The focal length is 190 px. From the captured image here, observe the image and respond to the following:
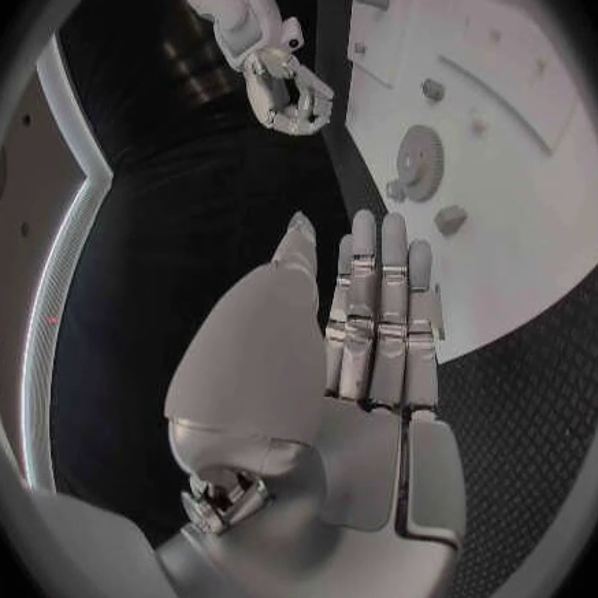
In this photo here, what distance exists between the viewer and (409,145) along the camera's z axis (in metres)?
0.13

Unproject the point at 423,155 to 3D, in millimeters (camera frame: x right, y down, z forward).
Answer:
(108, -99, 121)

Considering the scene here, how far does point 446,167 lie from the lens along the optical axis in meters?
0.11

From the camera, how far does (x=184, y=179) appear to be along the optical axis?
99.3 cm

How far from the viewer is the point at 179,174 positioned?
3.354 ft

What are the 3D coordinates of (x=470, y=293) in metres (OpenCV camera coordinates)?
(0.132, -0.002, 0.108)

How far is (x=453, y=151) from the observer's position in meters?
0.10

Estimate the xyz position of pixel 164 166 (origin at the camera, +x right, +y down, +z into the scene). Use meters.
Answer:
(-1.063, -0.820, 1.100)

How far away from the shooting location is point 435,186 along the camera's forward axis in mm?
125

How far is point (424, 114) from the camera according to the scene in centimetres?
11.5

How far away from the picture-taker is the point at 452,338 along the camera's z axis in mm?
129

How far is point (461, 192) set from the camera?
101 mm
